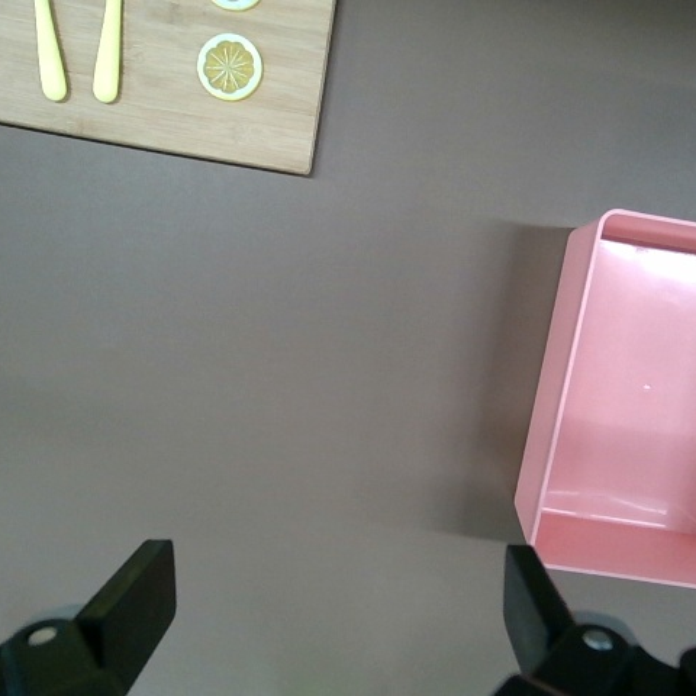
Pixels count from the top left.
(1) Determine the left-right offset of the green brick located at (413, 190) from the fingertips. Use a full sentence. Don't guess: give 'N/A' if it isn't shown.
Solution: N/A
(2) Does this frame include the bin?
Solution: yes
